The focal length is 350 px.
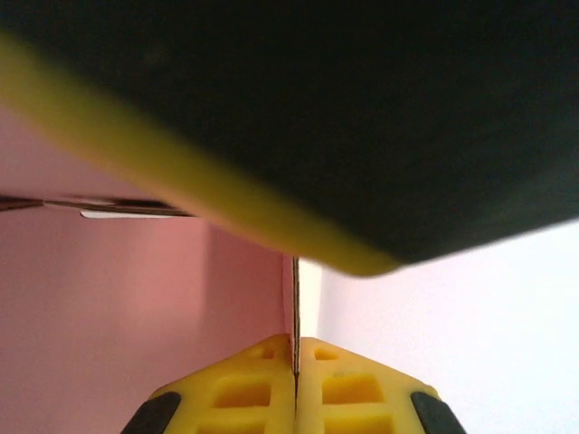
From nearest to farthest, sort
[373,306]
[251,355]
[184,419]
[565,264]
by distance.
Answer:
1. [184,419]
2. [251,355]
3. [565,264]
4. [373,306]

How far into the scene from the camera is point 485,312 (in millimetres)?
483

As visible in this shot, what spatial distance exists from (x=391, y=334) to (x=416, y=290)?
3.07 inches

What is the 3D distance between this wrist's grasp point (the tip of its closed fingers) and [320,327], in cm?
50.7

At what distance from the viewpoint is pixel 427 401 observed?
0.061m

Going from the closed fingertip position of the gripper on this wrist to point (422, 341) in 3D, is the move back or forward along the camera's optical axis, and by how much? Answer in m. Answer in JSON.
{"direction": "forward", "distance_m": 0.421}

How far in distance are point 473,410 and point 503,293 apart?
16.7 centimetres

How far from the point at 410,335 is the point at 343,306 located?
108 mm

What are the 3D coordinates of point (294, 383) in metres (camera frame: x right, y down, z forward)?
(0.001, 0.032, 0.067)

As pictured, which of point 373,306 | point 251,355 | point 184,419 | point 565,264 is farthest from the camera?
point 373,306

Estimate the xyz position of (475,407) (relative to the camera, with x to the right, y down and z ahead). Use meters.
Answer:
(0.253, 0.262, 0.480)

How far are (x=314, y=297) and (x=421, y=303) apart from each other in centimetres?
15.8

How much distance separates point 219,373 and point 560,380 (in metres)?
0.544

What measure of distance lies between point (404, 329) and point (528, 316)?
6.37 inches

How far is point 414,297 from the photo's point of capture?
52.3cm

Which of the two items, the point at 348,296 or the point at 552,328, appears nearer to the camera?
the point at 552,328

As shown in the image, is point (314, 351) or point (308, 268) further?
point (308, 268)

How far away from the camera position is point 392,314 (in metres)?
0.534

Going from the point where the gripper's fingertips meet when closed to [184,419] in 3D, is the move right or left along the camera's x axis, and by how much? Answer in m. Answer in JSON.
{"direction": "left", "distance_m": 0.018}

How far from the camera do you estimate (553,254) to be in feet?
1.496

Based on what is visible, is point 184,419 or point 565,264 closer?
point 184,419

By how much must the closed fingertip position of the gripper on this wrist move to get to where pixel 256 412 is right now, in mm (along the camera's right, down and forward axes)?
(-7, -3, -35)

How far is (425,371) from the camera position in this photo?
1.672 feet

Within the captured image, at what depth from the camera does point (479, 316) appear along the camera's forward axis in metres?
0.486

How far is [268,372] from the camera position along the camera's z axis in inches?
2.81

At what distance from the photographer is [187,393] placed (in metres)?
0.063

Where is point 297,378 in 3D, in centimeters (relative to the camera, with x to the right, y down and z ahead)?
(0.1, 3.2, 6.9)
